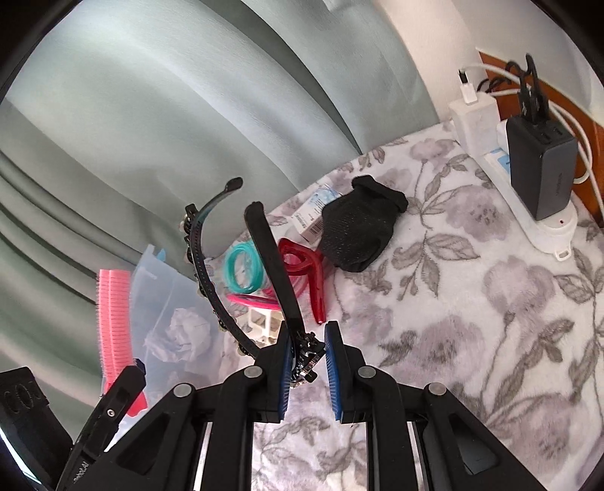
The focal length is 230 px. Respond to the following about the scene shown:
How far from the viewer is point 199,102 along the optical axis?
0.219m

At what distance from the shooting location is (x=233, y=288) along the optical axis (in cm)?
28.6

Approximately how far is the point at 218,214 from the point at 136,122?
0.222 metres

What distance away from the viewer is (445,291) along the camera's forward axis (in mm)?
157

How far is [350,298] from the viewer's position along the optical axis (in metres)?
0.217

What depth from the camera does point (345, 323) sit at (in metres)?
0.207

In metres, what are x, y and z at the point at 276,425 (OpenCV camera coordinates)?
(-0.030, 0.165, 0.196)

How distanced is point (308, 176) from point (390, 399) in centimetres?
30.7

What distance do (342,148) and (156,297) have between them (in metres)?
0.320

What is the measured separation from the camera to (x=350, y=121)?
9.54 inches

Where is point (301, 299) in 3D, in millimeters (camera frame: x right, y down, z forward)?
(-5, 39, 260)

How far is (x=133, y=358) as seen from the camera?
121 millimetres

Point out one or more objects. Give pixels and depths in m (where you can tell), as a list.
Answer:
- floral fleece cloth (472, 302): 0.137 m
- power strip (546, 233)

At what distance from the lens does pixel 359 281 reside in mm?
219

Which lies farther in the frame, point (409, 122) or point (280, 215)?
point (280, 215)

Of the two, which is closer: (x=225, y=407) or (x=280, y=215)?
(x=225, y=407)

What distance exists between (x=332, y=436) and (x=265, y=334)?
5.07 inches

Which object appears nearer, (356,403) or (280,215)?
(356,403)
